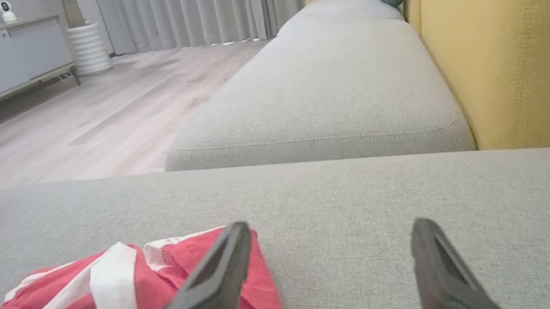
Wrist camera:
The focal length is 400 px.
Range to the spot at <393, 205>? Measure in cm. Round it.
The depth is 37cm.
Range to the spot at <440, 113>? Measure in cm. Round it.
The depth is 68cm.
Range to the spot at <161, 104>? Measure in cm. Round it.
The depth is 236cm.
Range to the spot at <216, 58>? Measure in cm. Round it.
The depth is 335cm.
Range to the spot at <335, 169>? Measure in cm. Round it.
The depth is 48cm.
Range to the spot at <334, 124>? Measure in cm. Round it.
The depth is 69cm.
